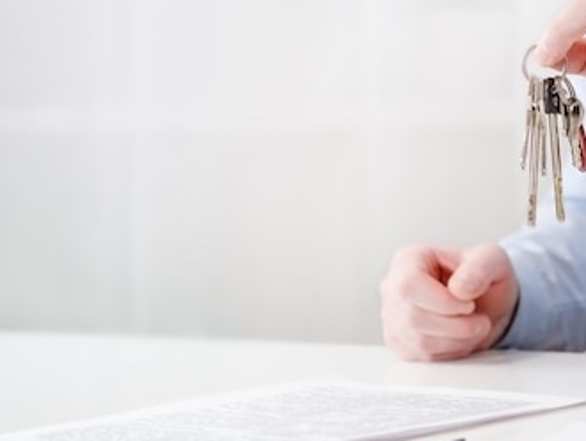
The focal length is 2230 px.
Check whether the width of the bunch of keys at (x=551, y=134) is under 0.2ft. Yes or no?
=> yes
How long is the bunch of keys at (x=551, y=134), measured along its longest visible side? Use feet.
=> Approximately 0.4ft.
